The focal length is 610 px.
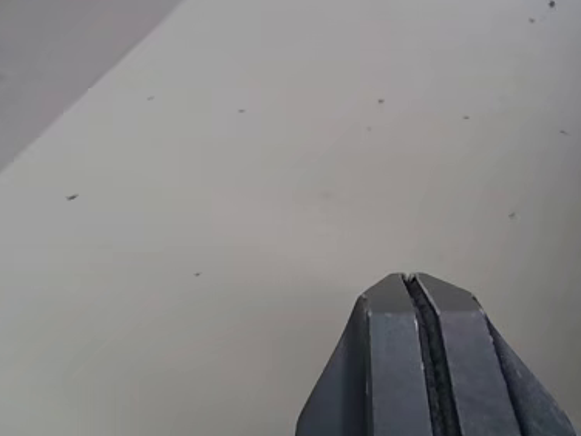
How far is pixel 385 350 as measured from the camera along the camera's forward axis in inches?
2.74

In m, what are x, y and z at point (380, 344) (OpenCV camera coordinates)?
(0.011, 0.015, 0.070)

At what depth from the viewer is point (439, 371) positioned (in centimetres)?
6.8

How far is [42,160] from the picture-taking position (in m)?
0.229

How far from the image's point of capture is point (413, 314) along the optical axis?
76 millimetres

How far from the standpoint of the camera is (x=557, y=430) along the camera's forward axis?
0.062 meters

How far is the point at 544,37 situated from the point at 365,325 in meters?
0.148

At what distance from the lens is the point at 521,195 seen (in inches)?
5.72

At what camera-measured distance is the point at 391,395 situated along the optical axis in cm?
6.4

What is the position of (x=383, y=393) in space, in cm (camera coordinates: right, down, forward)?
(1.0, 1.9, 6.4)

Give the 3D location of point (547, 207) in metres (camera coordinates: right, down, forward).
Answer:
(0.061, -0.002, 0.140)

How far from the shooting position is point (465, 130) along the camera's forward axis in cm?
16.8

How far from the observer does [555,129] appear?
0.158m
